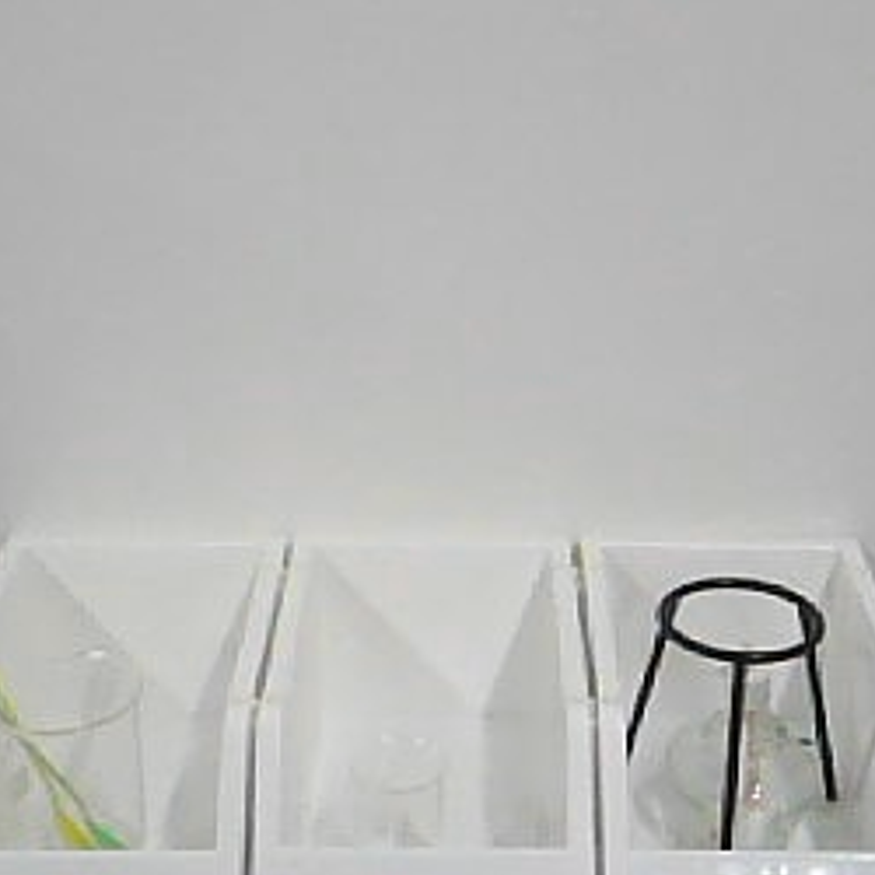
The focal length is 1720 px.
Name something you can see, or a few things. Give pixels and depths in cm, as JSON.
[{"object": "small glass flask", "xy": [397, 803], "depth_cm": 89.7}, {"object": "black wire tripod stand", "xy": [673, 638], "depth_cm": 95.5}, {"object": "clear glass erlenmeyer flask", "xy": [743, 775], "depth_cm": 87.2}, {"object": "clear glass beaker", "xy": [85, 757], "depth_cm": 93.5}, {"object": "yellow green stirring stick", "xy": [71, 806], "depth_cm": 86.3}]
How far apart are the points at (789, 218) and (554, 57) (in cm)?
14.5
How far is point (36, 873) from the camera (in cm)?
77.1
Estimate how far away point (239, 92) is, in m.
0.858
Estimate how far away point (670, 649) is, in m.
0.961
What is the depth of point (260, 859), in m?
0.774
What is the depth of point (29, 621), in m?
0.944
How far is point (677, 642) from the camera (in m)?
0.959
